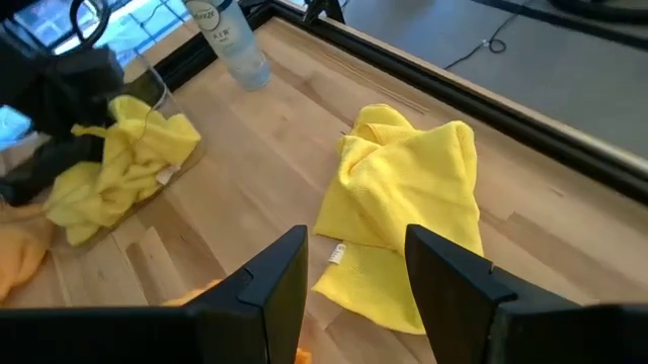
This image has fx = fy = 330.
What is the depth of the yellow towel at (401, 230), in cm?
30.9
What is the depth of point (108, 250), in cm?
41.8
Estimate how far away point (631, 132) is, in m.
1.210
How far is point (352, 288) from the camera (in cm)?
30.6
